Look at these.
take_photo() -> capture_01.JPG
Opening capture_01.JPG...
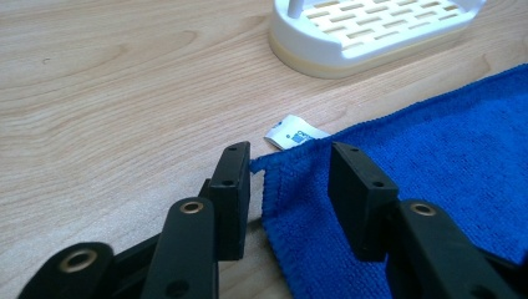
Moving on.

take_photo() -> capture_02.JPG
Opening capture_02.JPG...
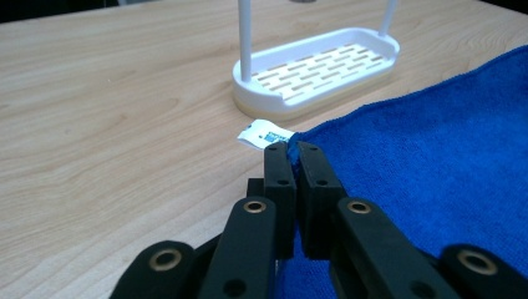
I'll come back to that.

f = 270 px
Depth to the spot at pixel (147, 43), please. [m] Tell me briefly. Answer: Roughly 0.293 meters from the viewpoint.
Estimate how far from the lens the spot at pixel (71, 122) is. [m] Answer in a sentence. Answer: I'd say 0.203 meters.
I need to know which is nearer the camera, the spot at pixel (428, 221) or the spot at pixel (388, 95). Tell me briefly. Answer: The spot at pixel (428, 221), I think.
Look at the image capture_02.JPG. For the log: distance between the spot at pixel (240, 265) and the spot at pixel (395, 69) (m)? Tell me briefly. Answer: Looks like 0.282 meters.
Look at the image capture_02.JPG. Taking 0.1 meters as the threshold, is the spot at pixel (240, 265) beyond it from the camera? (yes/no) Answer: no
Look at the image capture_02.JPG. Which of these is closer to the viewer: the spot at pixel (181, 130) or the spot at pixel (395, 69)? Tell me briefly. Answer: Closer: the spot at pixel (181, 130)
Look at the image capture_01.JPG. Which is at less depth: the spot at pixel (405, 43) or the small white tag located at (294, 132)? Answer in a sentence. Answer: The nearer one is the small white tag located at (294, 132).
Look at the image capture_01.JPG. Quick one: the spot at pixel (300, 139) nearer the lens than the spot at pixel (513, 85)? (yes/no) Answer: yes
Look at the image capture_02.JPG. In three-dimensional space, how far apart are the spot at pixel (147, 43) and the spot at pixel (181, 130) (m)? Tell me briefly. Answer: 0.153 meters or so.
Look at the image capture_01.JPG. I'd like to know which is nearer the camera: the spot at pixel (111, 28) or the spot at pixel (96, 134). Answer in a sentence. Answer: The spot at pixel (96, 134) is closer.
